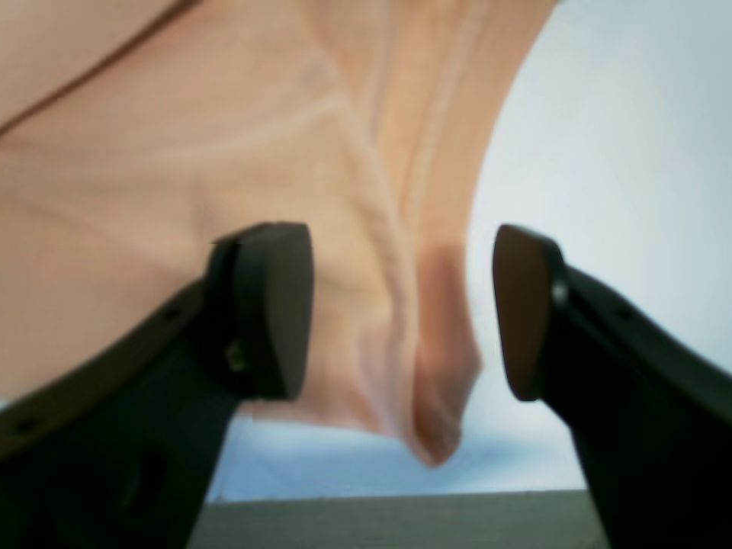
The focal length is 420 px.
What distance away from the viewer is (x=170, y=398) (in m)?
0.07

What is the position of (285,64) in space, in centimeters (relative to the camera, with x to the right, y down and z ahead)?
(-2.6, -7.0, 14.2)

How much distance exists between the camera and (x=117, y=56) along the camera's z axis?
0.14m

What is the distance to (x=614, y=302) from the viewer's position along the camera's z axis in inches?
2.96

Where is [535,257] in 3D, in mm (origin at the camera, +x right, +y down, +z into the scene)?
(36, -4, 85)

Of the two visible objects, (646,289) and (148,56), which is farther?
(646,289)

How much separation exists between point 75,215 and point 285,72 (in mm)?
85

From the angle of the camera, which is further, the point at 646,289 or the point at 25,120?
the point at 646,289

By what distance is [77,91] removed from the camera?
0.471 ft

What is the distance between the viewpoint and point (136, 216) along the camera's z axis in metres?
0.14

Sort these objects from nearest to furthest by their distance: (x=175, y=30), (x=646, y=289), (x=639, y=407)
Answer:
(x=639, y=407)
(x=175, y=30)
(x=646, y=289)

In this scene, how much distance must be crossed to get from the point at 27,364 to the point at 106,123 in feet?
0.29

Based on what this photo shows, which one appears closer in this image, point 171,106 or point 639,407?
point 639,407

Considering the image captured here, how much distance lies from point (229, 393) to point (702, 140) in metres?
0.23

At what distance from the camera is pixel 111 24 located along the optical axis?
0.14 m

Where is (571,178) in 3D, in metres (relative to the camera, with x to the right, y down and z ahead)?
(0.096, -0.045, 0.187)

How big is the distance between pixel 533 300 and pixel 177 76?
13.4cm

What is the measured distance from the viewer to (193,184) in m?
0.13

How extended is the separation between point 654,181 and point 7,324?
27.5 centimetres

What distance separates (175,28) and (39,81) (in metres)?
0.05

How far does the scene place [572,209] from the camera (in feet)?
0.63

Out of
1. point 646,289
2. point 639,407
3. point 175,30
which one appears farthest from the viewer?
point 646,289

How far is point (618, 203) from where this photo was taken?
0.19 m
